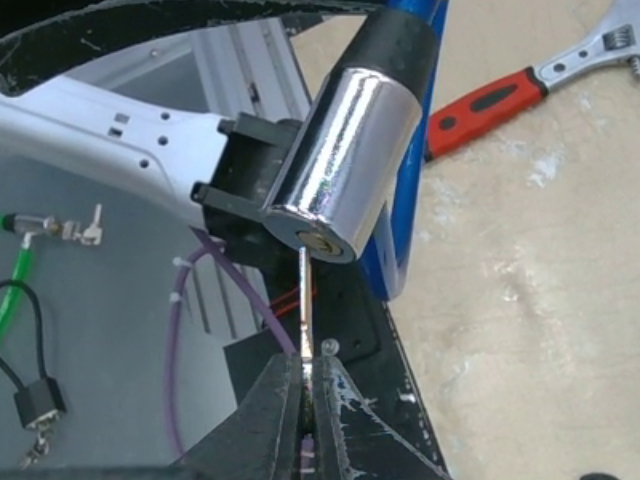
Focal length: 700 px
Determine whether the point at 60,31 is positioned at a distance of less than 0.1 metres from the camera. Write 1 for yes and 0 for no. 0
which is deeper the point at 255,436 or the point at 580,98 The point at 580,98
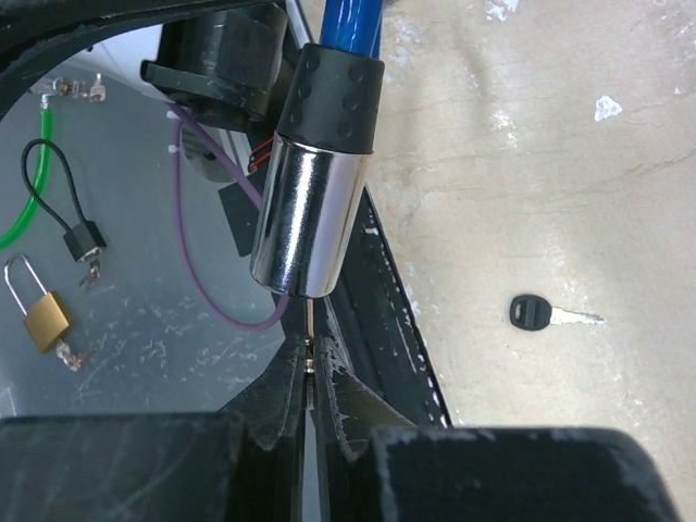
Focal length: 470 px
Determine whether the point at 591,413 is positioned at a distance of less than 0.71 metres from the camera. Write 1 for yes and 0 for no. 1
which is deeper the point at 492,193 or the point at 270,446 The point at 492,193
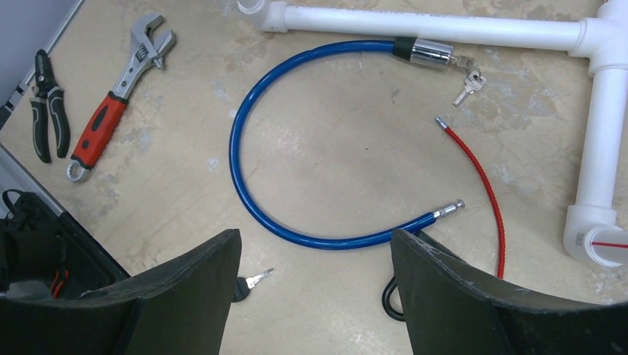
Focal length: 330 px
Determine whether the point at 268,341 is positioned at a distance of less than 0.2 metres from the camera. Write 1 for yes and 0 for no. 0
which is deeper the point at 579,245 or the point at 137,314 The point at 579,245
